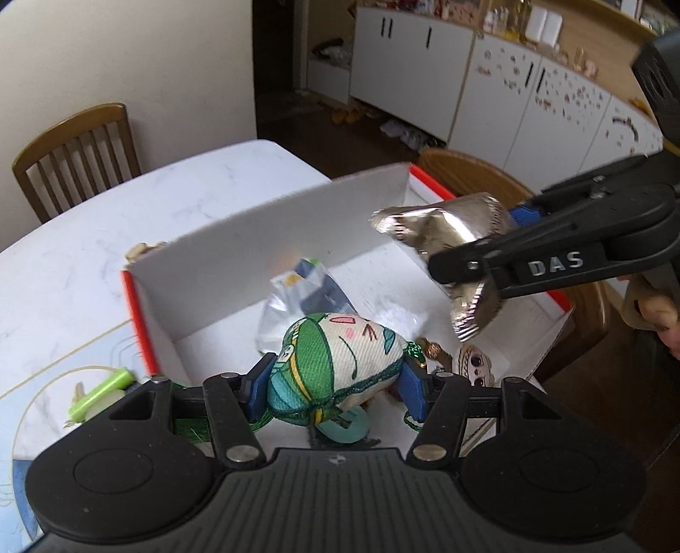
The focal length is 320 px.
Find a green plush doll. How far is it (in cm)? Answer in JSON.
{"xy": [336, 360], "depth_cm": 12.4}
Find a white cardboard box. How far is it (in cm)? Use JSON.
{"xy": [199, 290], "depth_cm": 25.7}
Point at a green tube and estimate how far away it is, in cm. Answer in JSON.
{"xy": [121, 379], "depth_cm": 23.2}
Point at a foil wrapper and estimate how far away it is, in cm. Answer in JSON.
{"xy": [451, 223], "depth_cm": 16.8}
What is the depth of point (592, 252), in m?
0.078
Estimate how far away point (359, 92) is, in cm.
221.6
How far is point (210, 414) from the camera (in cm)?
7.7
